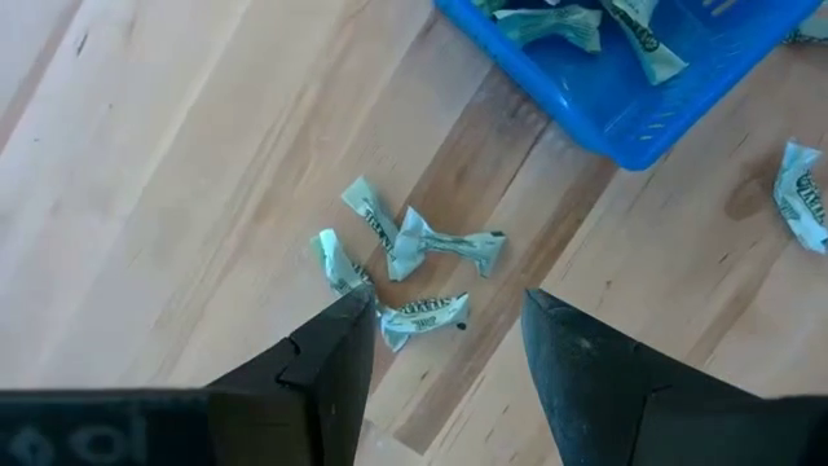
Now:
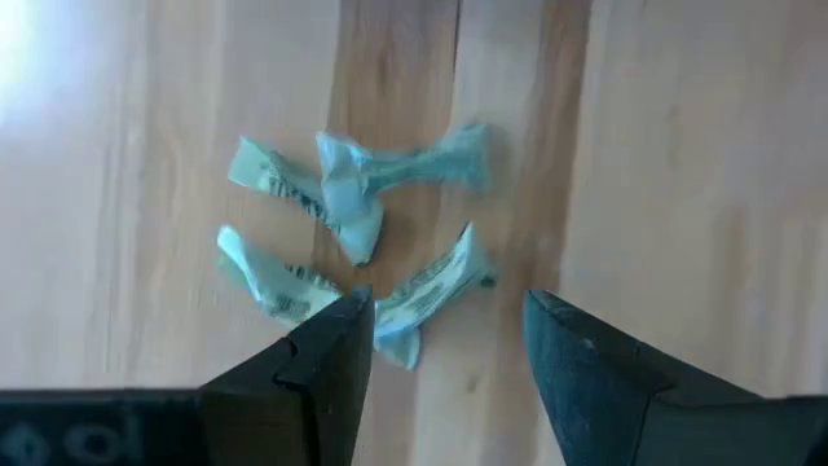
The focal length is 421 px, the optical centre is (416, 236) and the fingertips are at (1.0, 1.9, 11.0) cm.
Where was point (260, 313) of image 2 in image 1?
[325, 283]
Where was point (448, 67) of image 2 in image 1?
[500, 190]
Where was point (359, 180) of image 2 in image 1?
[419, 241]
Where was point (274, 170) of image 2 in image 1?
[372, 205]
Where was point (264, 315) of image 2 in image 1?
[327, 285]
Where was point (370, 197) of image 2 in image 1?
[421, 252]
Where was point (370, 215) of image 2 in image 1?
[415, 260]
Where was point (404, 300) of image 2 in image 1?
[412, 316]
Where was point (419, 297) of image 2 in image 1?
[422, 318]
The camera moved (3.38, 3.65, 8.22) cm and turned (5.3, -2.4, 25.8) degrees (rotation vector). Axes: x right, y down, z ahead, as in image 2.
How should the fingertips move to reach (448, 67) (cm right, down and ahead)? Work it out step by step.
Match in image 1: (500, 190)
Lens distortion: small
With the camera's turn undone = (500, 190) rotated by (-5.3, 2.4, -25.8) degrees = (497, 192)
Disparity in y = 192 − 67 = 125 px
Pixels from centre = 192 − 236 = -44 px
Depth = (focal length × move down − pixels from centre × move ahead) / disparity = (421 × 3.65 − (-44) × 8.22) / 125 = (1536.65 − (-361.68)) / 125 = 1898.33 / 125 = 15.2 cm
Right of the camera = (x − centre x) × depth / focal length = (448 − 416) × 15.2 / 421 = 1.2 cm
Down from the camera = (y − centre y) × depth / focal length = (67 − 236) × 15.2 / 421 = -6.1 cm
From the fingertips = (right, down, depth) − fingertips = (1.2, -6.1, 15.2) − (1.0, 1.9, 11.0) = (0.2, -8.0, 4.2) cm
Between the fingers? no
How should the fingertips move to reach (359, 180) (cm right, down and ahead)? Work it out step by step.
Match in image 1: (419, 241)
Lens distortion: small
With the camera's turn undone = (419, 241) rotated by (-5.3, 2.4, -25.8) degrees = (447, 273)
Disparity in y = 273 − 180 = 93 px
Pixels from centre = 273 − 236 = 37 px
Depth = (focal length × move down − pixels from centre × move ahead) / disparity = (421 × 3.65 − 37 × 8.22) / 93 = (1536.65 − 304.14) / 93 = 1232.51 / 93 = 13.3 cm
Right of the camera = (x − centre x) × depth / focal length = (359 − 416) × 13.3 / 421 = -1.8 cm
Down from the camera = (y − centre y) × depth / focal length = (180 − 236) × 13.3 / 421 = -1.8 cm
From the fingertips = (right, down, depth) − fingertips = (-1.8, -1.8, 13.3) − (1.0, 1.9, 11.0) = (-2.8, -3.7, 2.3) cm
Between the fingers? no
